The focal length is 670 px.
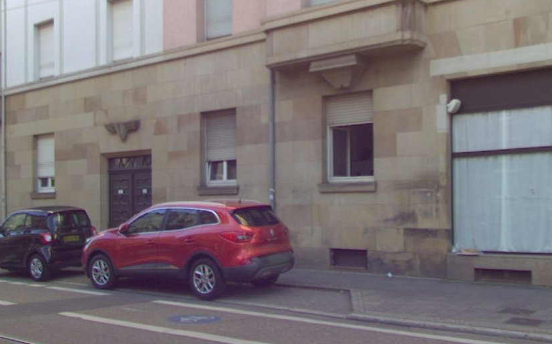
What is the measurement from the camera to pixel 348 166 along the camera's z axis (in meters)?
17.3

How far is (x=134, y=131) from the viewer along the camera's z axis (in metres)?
17.7

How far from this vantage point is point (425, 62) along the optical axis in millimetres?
12768

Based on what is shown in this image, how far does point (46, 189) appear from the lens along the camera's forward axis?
21.2m

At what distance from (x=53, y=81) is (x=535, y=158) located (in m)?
14.4

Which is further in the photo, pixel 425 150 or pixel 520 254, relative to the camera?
pixel 425 150

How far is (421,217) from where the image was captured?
1275 centimetres

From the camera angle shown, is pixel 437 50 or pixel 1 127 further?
pixel 1 127

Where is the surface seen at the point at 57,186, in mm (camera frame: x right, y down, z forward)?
(-6727, 445, 20057)

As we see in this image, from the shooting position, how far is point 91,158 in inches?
748

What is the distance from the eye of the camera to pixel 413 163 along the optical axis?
12.8 m

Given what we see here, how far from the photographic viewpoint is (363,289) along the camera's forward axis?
11.8 m

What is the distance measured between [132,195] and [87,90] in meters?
3.48

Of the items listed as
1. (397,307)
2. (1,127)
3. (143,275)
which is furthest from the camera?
(1,127)

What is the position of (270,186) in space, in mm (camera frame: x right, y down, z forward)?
(-137, 325, 14946)

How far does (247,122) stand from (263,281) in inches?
213

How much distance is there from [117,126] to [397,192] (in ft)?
28.7

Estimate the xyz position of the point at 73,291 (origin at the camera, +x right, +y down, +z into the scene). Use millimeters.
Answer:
(-4044, 2328, 12945)

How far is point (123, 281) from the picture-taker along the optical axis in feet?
39.9

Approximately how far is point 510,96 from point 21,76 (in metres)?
15.7

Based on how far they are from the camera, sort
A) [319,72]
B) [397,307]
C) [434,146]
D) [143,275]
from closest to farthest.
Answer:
[397,307], [143,275], [434,146], [319,72]

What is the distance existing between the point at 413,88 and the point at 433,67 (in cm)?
53

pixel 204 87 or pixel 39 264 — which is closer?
pixel 39 264
